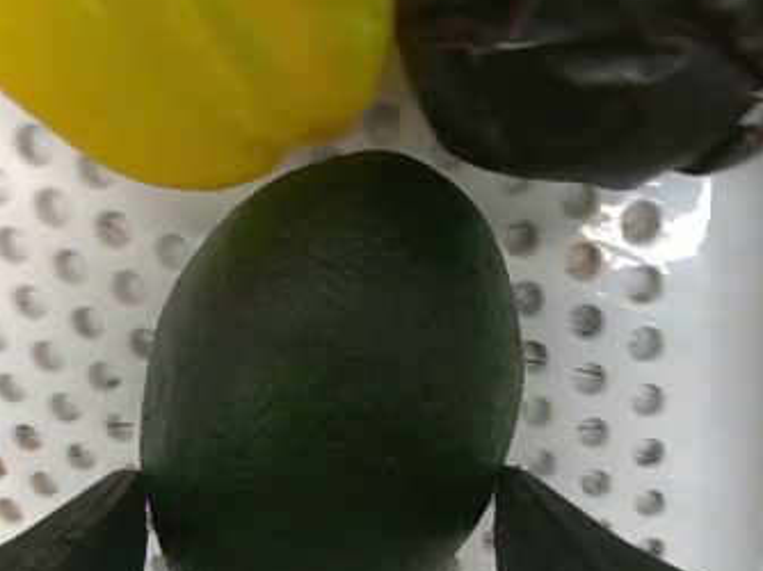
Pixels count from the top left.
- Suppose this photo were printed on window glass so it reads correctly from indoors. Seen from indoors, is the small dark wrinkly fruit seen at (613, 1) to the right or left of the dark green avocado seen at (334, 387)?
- right
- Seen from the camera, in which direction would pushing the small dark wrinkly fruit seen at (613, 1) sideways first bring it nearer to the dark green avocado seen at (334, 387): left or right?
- left
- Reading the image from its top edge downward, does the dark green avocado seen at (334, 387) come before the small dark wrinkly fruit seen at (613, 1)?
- no
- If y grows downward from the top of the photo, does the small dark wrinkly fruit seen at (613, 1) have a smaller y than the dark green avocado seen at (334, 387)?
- yes
